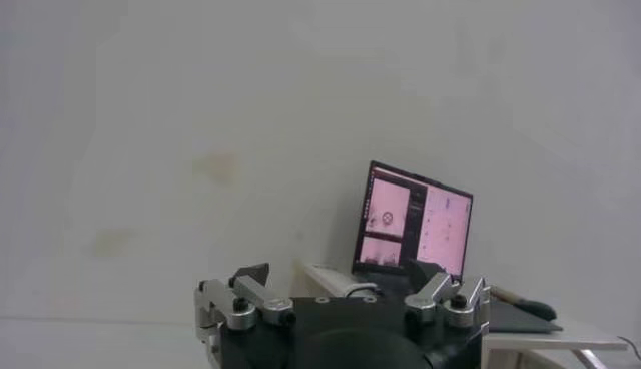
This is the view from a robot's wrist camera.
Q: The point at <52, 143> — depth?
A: 0.541m
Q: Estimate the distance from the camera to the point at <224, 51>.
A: 0.640m
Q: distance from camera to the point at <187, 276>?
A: 0.633m
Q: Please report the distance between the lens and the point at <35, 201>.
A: 0.535m
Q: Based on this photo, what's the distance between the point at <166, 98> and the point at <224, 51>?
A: 0.143m
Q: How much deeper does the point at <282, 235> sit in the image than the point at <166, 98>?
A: 0.102m
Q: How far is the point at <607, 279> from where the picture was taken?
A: 1.203m
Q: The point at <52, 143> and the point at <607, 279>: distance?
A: 1.672m
